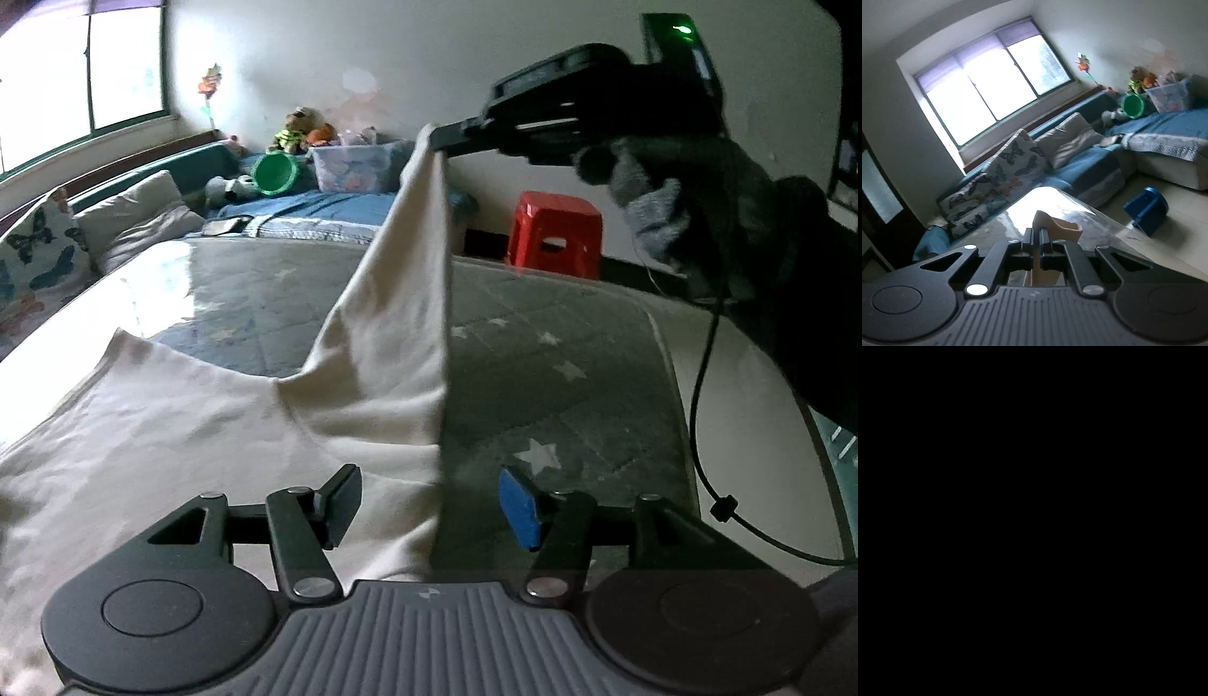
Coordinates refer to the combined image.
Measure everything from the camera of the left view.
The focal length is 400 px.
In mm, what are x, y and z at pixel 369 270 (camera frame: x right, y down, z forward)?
(-40, -68, 249)

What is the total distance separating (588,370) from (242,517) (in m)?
0.24

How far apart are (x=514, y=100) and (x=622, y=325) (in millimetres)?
216

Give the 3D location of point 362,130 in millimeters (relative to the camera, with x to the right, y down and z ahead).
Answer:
(-373, -1327, 1830)

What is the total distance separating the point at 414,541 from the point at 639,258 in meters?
2.03

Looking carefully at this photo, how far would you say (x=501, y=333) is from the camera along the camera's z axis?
0.30m

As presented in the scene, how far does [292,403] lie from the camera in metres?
0.21

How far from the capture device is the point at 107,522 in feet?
0.48

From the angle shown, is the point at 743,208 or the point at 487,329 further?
the point at 487,329

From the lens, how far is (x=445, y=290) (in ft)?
0.78

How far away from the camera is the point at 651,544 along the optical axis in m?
0.07

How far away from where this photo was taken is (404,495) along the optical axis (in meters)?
0.17

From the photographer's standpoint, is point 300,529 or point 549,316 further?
point 549,316

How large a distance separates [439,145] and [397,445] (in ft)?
0.64

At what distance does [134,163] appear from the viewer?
1.59 metres

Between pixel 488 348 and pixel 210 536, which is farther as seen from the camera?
pixel 488 348

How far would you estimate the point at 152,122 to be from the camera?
1.84 m
